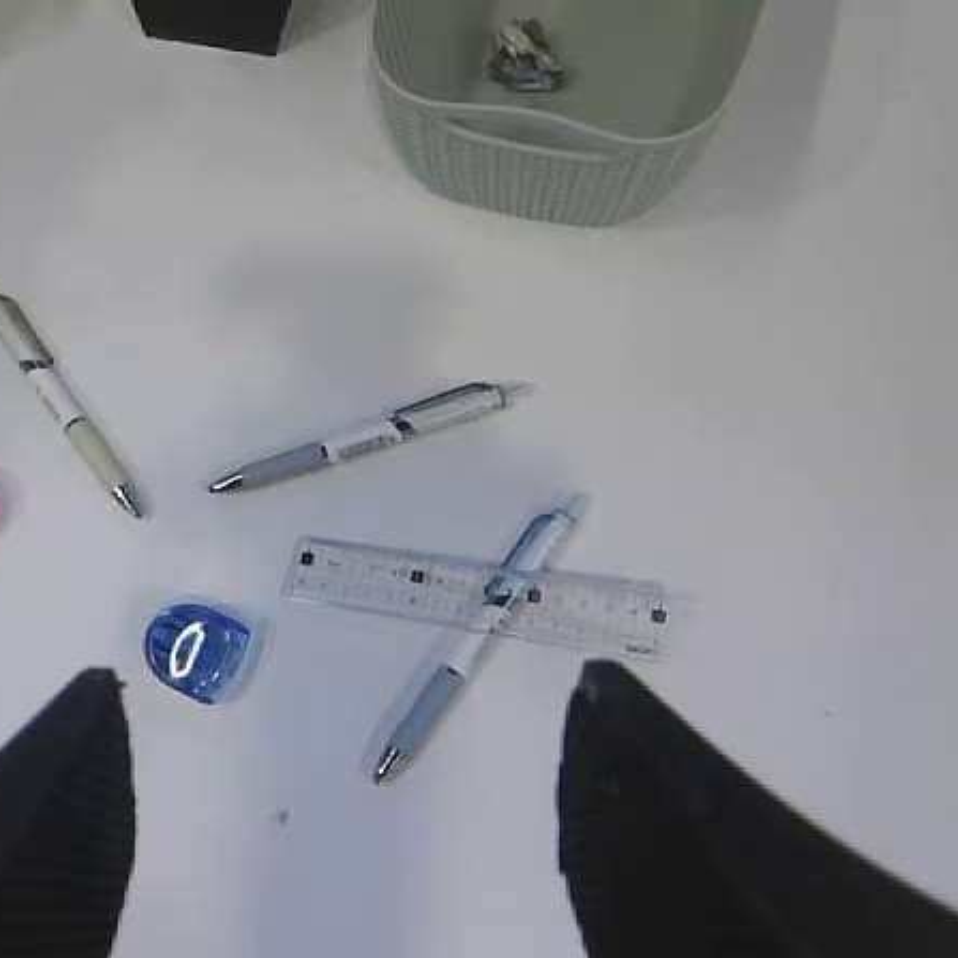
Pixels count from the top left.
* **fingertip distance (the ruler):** 0.331 m
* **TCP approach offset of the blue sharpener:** 0.268 m
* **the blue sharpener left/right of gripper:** left
